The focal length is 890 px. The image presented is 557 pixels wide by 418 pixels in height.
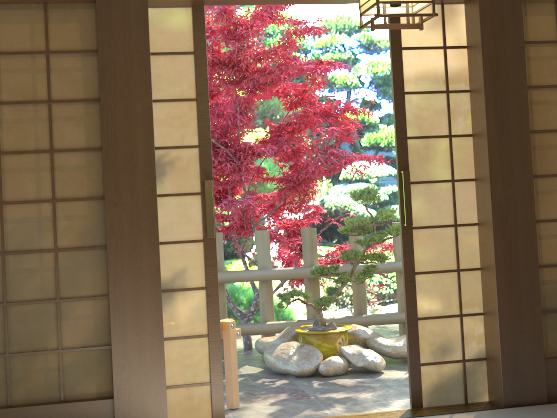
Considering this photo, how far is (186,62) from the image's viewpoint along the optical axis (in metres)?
4.68

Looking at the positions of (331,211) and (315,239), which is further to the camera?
(331,211)

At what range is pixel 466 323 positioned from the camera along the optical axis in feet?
16.4

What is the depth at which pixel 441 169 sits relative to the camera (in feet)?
16.3

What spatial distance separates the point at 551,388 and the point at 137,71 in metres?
2.80

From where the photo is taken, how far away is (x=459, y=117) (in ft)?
16.4

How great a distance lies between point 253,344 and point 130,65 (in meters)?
4.60

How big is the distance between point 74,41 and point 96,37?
11cm

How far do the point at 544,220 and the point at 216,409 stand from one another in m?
2.07

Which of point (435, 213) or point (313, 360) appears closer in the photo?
point (435, 213)

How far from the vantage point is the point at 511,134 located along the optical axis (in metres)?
4.83

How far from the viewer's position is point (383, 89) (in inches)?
443

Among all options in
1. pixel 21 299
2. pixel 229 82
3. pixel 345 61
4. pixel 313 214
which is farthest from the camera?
pixel 345 61

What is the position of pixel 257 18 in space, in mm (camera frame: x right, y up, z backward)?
(-164, 1486, -6847)

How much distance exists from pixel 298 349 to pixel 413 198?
2.06 metres

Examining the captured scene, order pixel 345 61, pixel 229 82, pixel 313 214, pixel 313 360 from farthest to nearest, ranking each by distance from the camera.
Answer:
pixel 345 61
pixel 313 214
pixel 229 82
pixel 313 360

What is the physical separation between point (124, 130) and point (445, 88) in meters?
1.82

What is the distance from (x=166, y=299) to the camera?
4.66m

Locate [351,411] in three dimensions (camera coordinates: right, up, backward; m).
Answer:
(0.43, -1.20, -5.33)

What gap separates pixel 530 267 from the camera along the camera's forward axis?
15.9 feet

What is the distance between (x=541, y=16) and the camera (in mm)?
4962

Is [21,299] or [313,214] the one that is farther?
[313,214]

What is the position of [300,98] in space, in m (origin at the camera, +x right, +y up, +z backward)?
(0.21, 1.03, -8.25)
